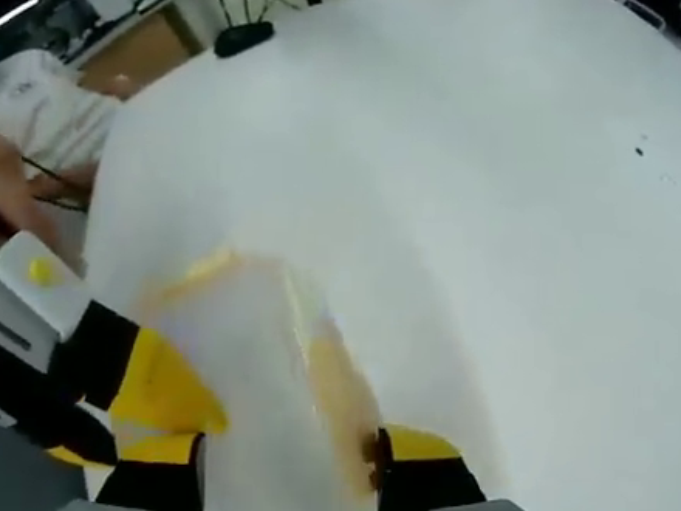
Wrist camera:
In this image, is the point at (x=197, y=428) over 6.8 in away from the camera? no
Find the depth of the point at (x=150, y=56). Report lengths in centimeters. approximately 133.6 cm
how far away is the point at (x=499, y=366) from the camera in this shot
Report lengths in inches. approximately 6.8 in
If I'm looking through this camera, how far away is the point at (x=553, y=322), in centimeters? approximately 17.4 cm
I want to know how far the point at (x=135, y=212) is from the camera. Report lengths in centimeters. approximately 29.9 cm
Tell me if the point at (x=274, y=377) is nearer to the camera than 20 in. yes
